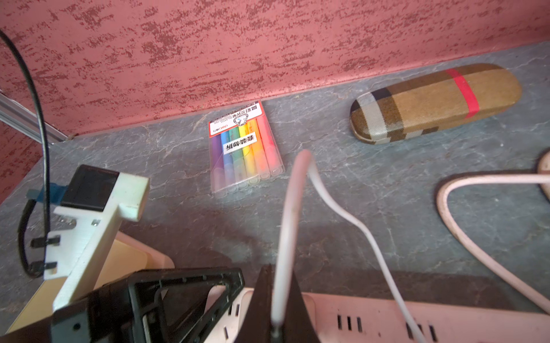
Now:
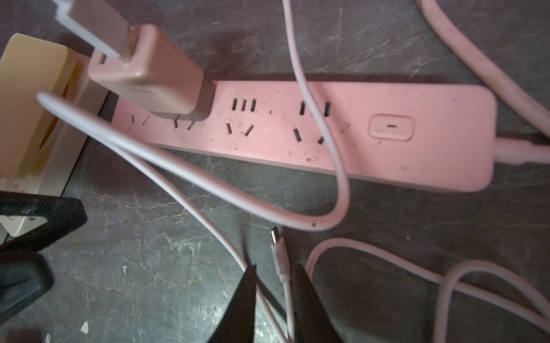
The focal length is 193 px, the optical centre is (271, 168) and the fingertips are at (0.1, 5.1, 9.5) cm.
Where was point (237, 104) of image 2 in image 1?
[342, 322]
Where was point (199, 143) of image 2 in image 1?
out of view
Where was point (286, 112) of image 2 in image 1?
[395, 335]
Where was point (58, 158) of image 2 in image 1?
out of view
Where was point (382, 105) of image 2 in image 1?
out of view
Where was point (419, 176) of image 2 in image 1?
out of view
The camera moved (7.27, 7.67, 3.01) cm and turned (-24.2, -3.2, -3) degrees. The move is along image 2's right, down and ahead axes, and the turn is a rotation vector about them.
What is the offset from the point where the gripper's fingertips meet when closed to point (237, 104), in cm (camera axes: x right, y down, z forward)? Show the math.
Match in image 1: (342, 322)
Lens distortion: small, but non-square pixels can throw off triangulation
Depth by eye ≈ 11.8 cm
Right of the camera ≈ -2.1 cm
Down from the camera ≈ -3.6 cm
From the fingertips = (right, down, depth) − fingertips = (-2.1, -3.6, 11.8) − (0.1, 5.1, 9.5) = (-2.2, -8.7, 2.3) cm
Between the fingers? no
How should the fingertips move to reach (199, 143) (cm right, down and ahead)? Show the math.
Match in image 1: out of view, so can't triangulate
Depth by eye ≈ 12.2 cm
Right of the camera ≈ -4.5 cm
Down from the camera ≈ -1.4 cm
From the fingertips = (right, down, depth) − fingertips = (-4.5, -1.4, 12.2) − (0.1, 5.1, 9.5) = (-4.6, -6.5, 2.7) cm
Between the fingers? no
